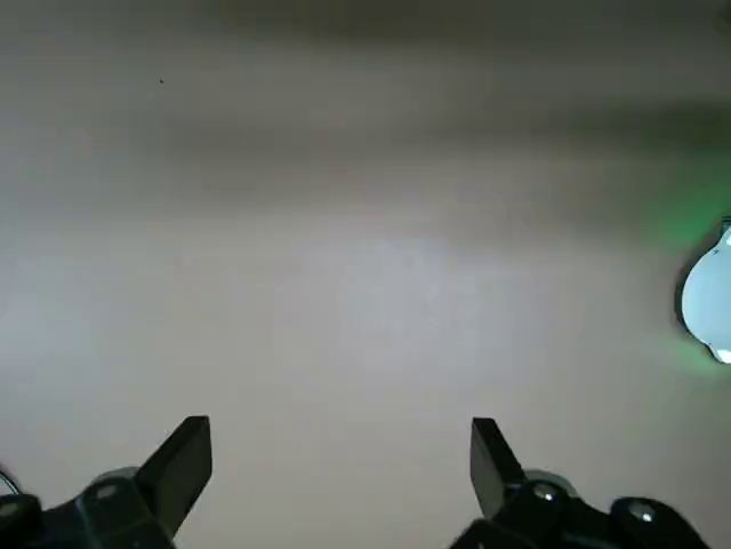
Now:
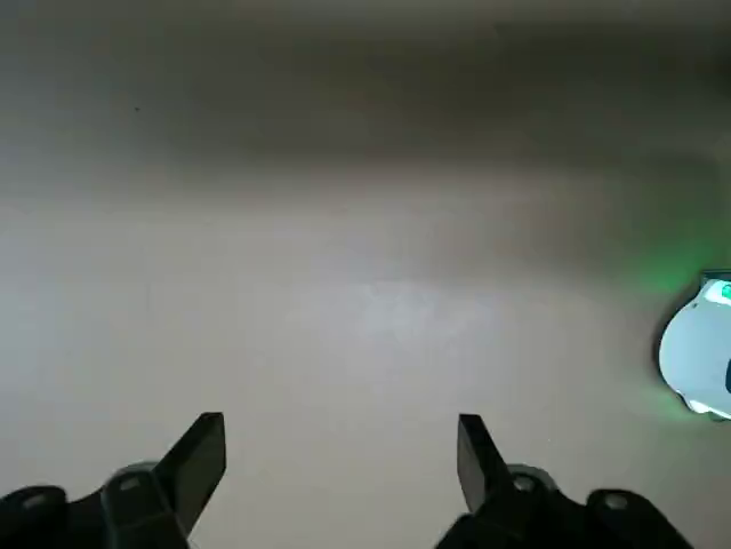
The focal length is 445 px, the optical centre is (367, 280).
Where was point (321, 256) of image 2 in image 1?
[338, 219]
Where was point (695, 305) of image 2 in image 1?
[716, 252]
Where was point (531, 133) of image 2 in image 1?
[537, 89]
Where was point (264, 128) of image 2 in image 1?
[278, 99]
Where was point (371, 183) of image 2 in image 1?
[382, 146]
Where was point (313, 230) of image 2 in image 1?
[329, 194]
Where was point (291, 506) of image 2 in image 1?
[321, 465]
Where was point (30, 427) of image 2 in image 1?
[75, 390]
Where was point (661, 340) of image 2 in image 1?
[683, 289]
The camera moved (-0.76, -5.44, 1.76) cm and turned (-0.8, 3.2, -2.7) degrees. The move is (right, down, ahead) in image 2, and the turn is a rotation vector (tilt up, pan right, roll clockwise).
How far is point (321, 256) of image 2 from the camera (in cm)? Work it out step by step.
Match in image 1: (338, 219)
Lens distortion: small
Corrected for the turn = (338, 219) rotated by (0.8, -3.2, 2.7) degrees = (316, 210)
Parallax in y = 210 - 256 = -46 px
Pixels from centre = 210 - 280 = -70 px
Depth = (focal length * move down - pixels from centre * move ahead) / parallax = (445 * (-5.44) - (-70) * 1.76) / (-46) = (-2420.8 - (-123.2)) / (-46) = -2297.6 / (-46) = 49.9 cm
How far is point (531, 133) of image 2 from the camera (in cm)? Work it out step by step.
Match in image 1: (537, 89)
Lens distortion: small
Corrected for the turn = (537, 89) rotated by (0.8, -3.2, 2.7) degrees = (519, 93)
Parallax in y = 93 - 133 = -40 px
Pixels from centre = 93 - 280 = -187 px
Depth = (focal length * move down - pixels from centre * move ahead) / parallax = (445 * (-5.44) - (-187) * 1.76) / (-40) = (-2420.8 - (-329.12)) / (-40) = -2091.68 / (-40) = 52.3 cm
